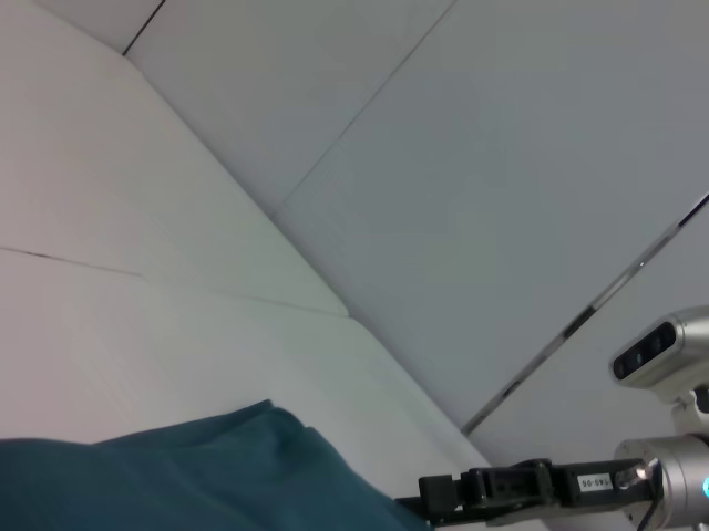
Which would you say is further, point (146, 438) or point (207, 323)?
point (207, 323)

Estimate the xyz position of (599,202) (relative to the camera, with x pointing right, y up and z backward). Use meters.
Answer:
(0.277, 0.074, -0.746)

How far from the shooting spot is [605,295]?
73.7 cm

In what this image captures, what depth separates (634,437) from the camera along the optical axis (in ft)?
2.329

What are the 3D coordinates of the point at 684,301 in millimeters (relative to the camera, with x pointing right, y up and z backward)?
(349, -32, -706)

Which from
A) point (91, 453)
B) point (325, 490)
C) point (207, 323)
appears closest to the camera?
point (91, 453)

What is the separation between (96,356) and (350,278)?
20.07 inches

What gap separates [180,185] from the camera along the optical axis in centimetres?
73.8

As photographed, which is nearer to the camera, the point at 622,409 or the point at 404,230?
the point at 622,409

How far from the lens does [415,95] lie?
85.1 centimetres

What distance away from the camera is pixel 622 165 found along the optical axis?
0.740 meters

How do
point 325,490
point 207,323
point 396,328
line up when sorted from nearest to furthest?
1. point 325,490
2. point 207,323
3. point 396,328

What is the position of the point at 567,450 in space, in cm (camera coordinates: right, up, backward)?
(23.8, -19.5, -73.4)

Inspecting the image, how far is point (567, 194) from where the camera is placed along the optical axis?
760mm

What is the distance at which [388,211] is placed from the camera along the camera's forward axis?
0.850 metres

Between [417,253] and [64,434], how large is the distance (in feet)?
1.866

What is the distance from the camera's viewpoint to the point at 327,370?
24.21 inches

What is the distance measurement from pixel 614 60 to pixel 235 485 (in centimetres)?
63.2

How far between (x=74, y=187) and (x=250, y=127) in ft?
1.469

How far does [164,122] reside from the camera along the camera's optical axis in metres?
0.909

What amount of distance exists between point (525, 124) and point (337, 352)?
0.351 meters

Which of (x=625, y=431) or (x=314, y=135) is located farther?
(x=314, y=135)

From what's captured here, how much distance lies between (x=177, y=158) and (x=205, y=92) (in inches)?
8.40
